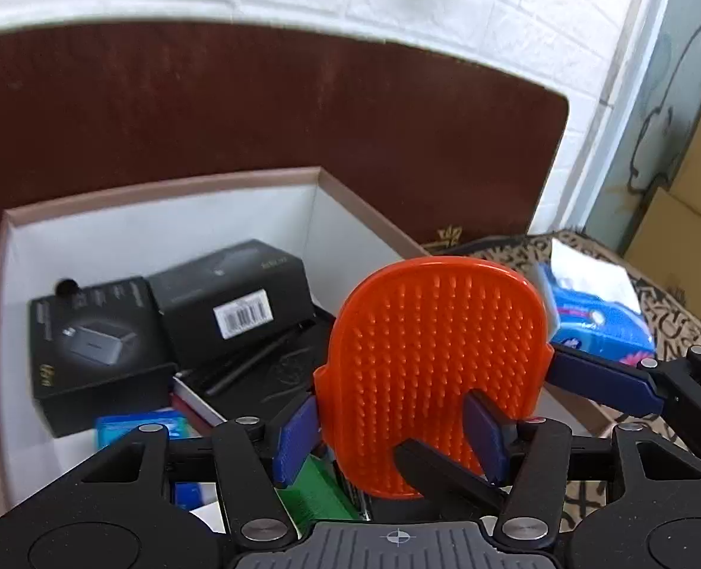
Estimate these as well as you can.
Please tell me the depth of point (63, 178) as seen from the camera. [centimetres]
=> Depth: 25.6 cm.
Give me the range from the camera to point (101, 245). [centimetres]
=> Depth: 29.6 cm.
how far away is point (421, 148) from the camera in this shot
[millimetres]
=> Close to 444 mm.
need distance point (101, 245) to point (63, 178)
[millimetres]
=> Somewhere around 61 mm.
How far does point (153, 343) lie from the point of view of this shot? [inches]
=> 10.9 in.
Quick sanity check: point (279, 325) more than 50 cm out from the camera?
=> No
